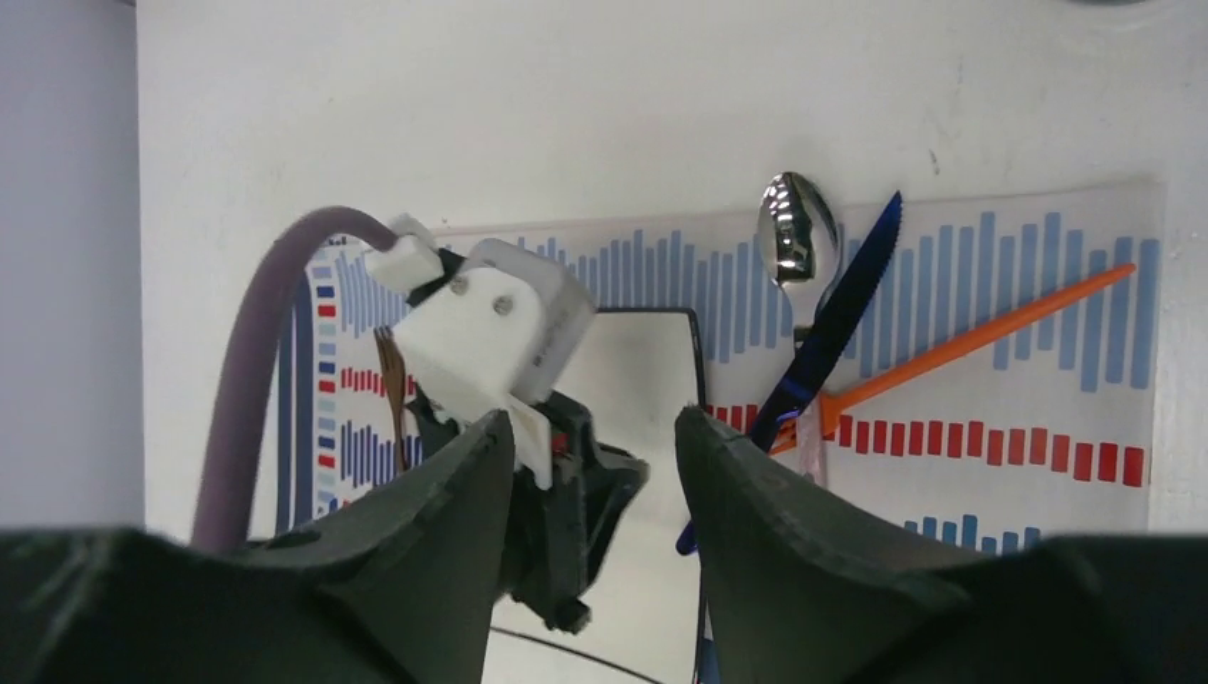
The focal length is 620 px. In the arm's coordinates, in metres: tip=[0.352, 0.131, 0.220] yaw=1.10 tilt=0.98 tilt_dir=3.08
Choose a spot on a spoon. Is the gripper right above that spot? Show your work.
Spoon: at (798, 228)
Spot straight below the gripper: (792, 370)
Error right in the picture ≈ 0.004 m
Error up in the picture ≈ 0.072 m
Picture right, in the arm's axes = (cos(yaw), sin(yaw)) = (cos(1.10), sin(1.10)) = (0.454, 0.891)
Picture up, in the arm's axes = (-sin(yaw), cos(yaw)) = (-0.891, 0.454)
Move = error right × picture right + error up × picture up = 0.004 × (0.454, 0.891) + 0.072 × (-0.891, 0.454) = (-0.062, 0.036) m
Goal = tip + move = (0.352, 0.131) + (-0.062, 0.036) = (0.290, 0.167) m
Length of the move = √((-0.062)² + 0.036²) = 0.072 m
Lined up (within 0.02 m)? 0.072 ≥ 0.02, so no
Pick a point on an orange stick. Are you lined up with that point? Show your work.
Orange stick: at (966, 342)
Spot straight below the gripper: (792, 370)
Error right in the picture ≈ 0.078 m
Error up in the picture ≈ 0.014 m
Picture right, in the arm's axes = (cos(yaw), sin(yaw)) = (cos(1.10), sin(1.10)) = (0.454, 0.891)
Picture up, in the arm's axes = (-sin(yaw), cos(yaw)) = (-0.891, 0.454)
Move = error right × picture right + error up × picture up = 0.078 × (0.454, 0.891) + 0.014 × (-0.891, 0.454) = (0.023, 0.076) m
Goal = tip + move = (0.352, 0.131) + (0.023, 0.076) = (0.375, 0.207) m
Length of the move = √(0.023² + 0.076²) = 0.079 m
Lined up (within 0.02 m)? 0.079 ≥ 0.02, so no
